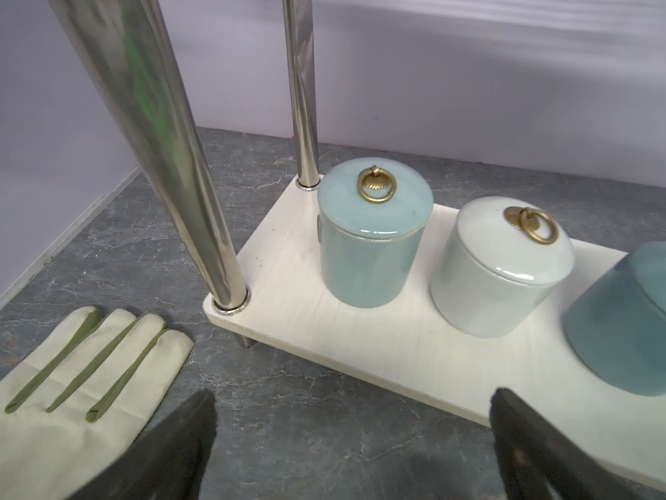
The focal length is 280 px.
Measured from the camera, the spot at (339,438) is 0.232 m away.
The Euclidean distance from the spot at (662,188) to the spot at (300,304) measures 0.671 m.
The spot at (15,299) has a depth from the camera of 0.306 m.
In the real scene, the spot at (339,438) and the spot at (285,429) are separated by 0.045 m, point to point.
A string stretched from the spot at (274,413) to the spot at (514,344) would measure 0.204 m.
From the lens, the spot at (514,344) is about 0.216 m away.
